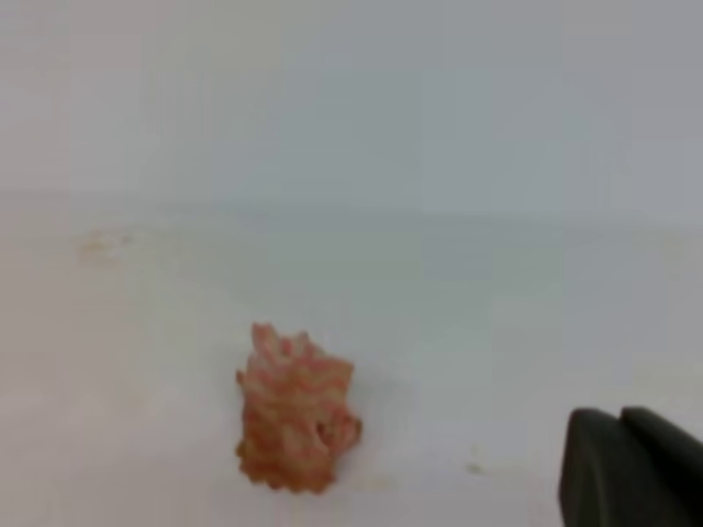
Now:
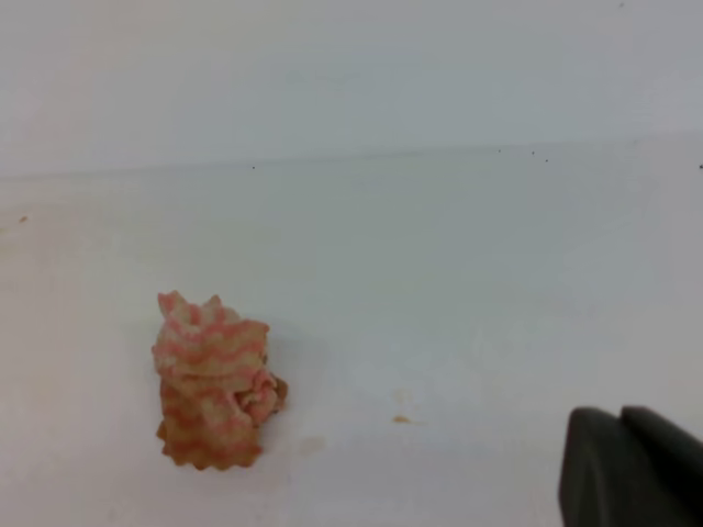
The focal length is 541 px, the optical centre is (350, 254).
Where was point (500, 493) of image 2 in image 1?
out of view
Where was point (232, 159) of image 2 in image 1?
[284, 267]
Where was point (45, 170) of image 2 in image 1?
[114, 242]
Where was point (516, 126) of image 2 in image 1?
[553, 293]
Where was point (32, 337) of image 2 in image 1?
[70, 403]
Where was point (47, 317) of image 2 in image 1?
[88, 386]
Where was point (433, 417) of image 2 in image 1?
out of view
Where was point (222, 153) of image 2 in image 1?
[276, 259]
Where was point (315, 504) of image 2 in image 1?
out of view
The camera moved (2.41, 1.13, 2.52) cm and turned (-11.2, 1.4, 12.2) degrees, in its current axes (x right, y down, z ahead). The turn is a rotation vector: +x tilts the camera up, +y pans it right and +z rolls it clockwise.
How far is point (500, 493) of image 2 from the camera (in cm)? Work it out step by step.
Same point in image 1: out of view, so can't triangulate
Depth by eye ≈ 26.0 cm
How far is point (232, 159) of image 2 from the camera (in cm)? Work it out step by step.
Same point in image 1: (284, 267)
Lens distortion: small
With the camera's turn undone = (284, 267) rotated by (11.2, -1.4, -12.2) degrees = (263, 176)
Disparity in x = 263 - 232 = 31 px
Pixels from centre = 263 - 350 = -87 px
Depth = (focal length × move right - pixels from centre × move ahead) / disparity = (541 × 2.41 - (-87) × 2.52) / 31 = (1303.81 - (-219.24)) / 31 = 1523.05 / 31 = 49.1 cm
